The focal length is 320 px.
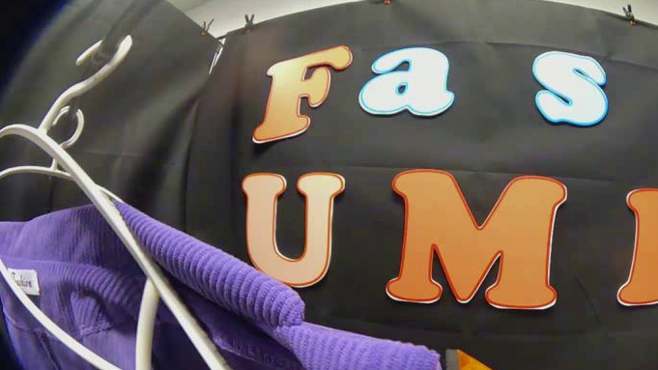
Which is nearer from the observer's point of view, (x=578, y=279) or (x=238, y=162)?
(x=578, y=279)

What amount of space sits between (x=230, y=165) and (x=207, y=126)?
0.245m

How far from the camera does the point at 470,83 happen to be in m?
0.724

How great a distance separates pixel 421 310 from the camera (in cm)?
59.2

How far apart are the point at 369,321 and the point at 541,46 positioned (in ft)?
3.234

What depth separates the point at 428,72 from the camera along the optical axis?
2.608 feet

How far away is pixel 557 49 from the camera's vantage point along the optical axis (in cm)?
64.5

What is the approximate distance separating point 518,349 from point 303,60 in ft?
3.820

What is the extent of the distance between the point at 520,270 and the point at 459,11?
3.195 feet

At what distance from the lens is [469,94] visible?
28.12 inches

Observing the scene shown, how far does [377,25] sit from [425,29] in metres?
0.187

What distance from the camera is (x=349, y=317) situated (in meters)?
0.667

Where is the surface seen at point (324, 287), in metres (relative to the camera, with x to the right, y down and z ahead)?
(-0.022, 0.276, 0.715)

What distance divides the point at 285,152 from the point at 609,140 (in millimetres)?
866

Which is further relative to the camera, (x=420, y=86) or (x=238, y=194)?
(x=238, y=194)

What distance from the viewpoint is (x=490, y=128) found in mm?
653

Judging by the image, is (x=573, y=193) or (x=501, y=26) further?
(x=501, y=26)

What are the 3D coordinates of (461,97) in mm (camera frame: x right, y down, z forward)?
(324, -269, 720)

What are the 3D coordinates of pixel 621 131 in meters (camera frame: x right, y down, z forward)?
(0.678, -0.183, 0.486)

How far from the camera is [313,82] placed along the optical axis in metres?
0.962

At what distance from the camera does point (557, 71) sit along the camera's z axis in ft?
2.041
